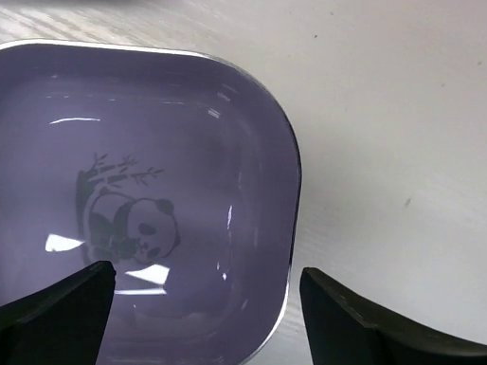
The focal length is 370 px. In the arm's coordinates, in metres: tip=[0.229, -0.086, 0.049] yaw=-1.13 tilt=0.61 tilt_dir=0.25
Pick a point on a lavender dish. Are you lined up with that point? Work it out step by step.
Lavender dish: at (107, 209)
Spot straight below the gripper: (197, 242)
Offset right in the picture ~ -0.043 m
Offset up in the picture ~ 0.018 m
Picture right, in the arm's axes = (cos(yaw), sin(yaw)) = (cos(-1.13), sin(-1.13)) = (0.427, -0.904)
Picture up, in the arm's axes = (-sin(yaw), cos(yaw)) = (0.904, 0.427)
Move = offset right * picture right + offset up * picture up = -0.043 * (0.427, -0.904) + 0.018 * (0.904, 0.427) = (-0.002, 0.047) m
New position = tip + move = (0.229, -0.086) + (-0.002, 0.047) = (0.227, -0.039) m
Distance to move = sqrt((-0.002)**2 + 0.047**2) = 0.047 m
Lined up (within 0.02 m)? 0.047 >= 0.02, so no
